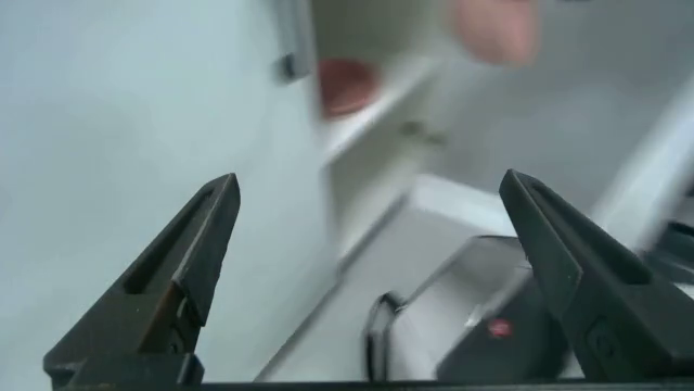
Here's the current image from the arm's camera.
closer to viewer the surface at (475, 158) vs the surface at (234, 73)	The surface at (234, 73)
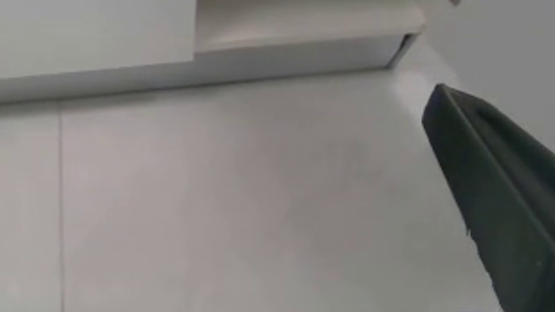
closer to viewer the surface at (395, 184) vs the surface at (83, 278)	The surface at (83, 278)
